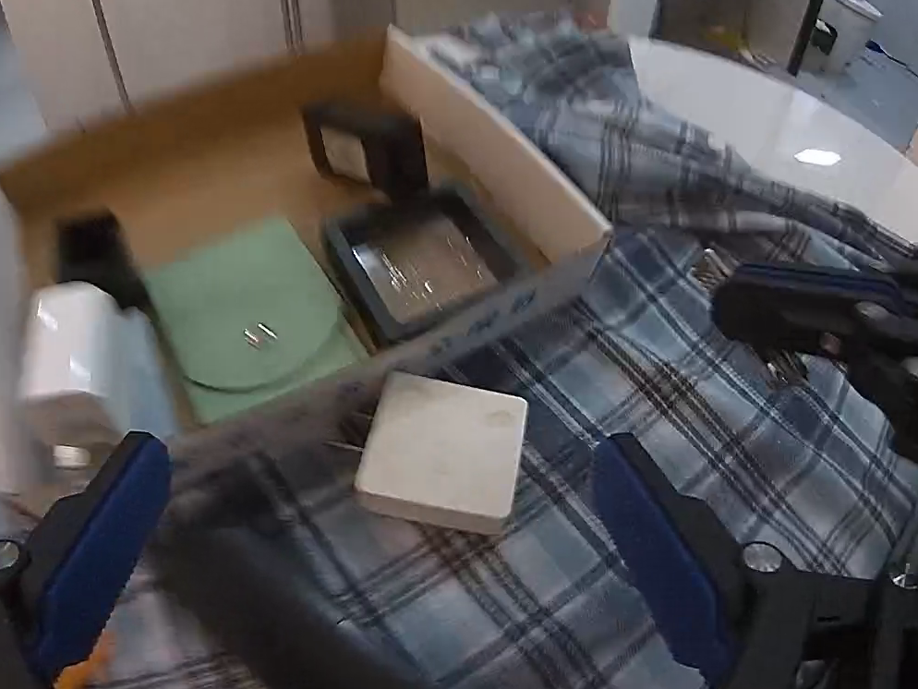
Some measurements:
> If we want the white square block located at (442, 460) and the white charger less likely to touch, which way should the white charger be nudged sideways in the picture, right or left?
left
> If one person said the green pouch is left of the white charger and another said the white charger is left of the green pouch, which claim would be right, the second claim or the first claim?
the second claim
> For a narrow frame that holds only half the photo, left or right, which half should go in so the green pouch is excluded?
right
> In pixel coordinates where y counts downward from the top row, which of the green pouch or the white square block located at (442, 460) has the larger y value?
the white square block
